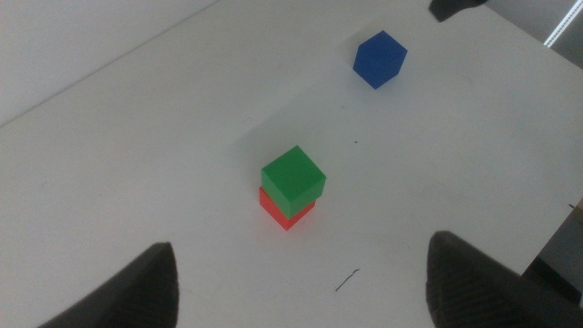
Report the depth value at the green cube. Answer: Around 42.1 cm.
Can you confirm the jaws are lined up with the green cube to within 4 cm? Answer: Nope.
